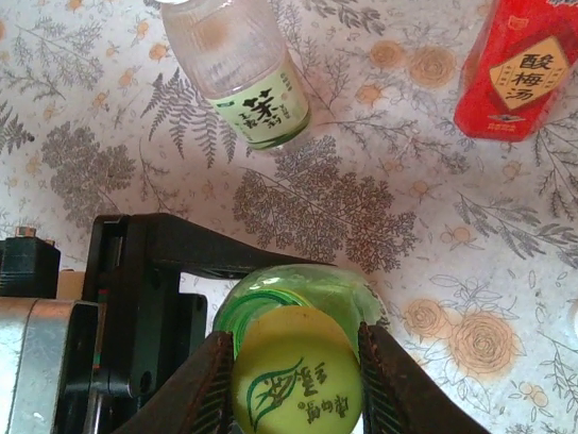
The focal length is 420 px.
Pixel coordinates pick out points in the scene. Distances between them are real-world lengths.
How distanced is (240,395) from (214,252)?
83mm

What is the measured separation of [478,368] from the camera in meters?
0.288

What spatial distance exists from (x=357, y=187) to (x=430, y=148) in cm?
6.6

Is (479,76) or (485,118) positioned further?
(485,118)

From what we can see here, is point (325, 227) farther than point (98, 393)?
Yes

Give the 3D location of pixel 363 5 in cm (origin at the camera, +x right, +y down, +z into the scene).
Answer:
(6.8, -19.1, 37.0)

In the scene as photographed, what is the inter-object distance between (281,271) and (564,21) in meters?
0.166

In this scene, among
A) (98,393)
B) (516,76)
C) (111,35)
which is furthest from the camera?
(111,35)

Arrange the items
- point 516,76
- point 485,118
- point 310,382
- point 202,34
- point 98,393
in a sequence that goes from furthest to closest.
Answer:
point 485,118 → point 516,76 → point 202,34 → point 98,393 → point 310,382

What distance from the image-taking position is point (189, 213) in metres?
0.368

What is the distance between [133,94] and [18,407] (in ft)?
1.216

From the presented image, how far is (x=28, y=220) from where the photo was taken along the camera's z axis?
410 mm

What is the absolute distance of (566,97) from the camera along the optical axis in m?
0.312

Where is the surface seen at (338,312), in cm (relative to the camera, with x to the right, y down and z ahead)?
(1.6, 3.1, 13.7)

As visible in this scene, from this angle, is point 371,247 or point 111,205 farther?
point 111,205

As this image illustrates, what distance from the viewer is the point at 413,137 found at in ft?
1.095

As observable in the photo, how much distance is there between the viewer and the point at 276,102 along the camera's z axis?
270mm

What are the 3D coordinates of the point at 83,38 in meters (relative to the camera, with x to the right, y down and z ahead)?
(-0.226, -0.195, 0.446)

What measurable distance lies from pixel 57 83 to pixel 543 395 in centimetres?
52.2

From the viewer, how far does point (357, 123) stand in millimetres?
348

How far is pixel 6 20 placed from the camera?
482mm

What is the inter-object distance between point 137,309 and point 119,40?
0.373 metres

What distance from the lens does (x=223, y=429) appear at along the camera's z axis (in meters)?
0.083
